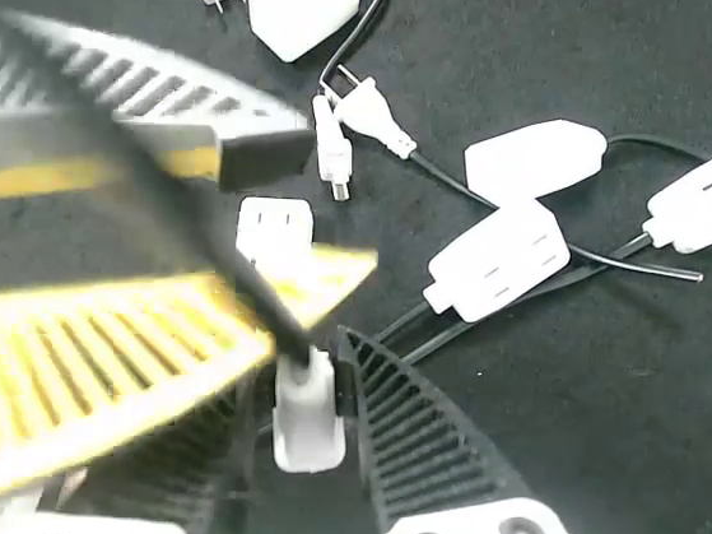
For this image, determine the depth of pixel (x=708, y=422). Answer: 0.233 metres
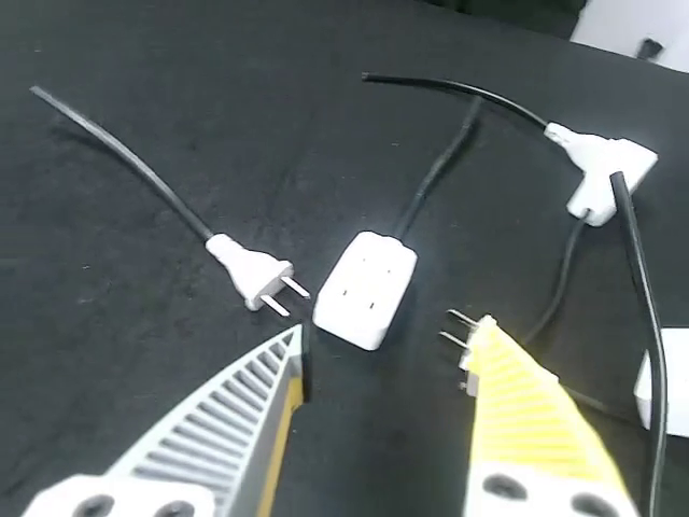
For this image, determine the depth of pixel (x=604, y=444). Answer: 0.200 metres
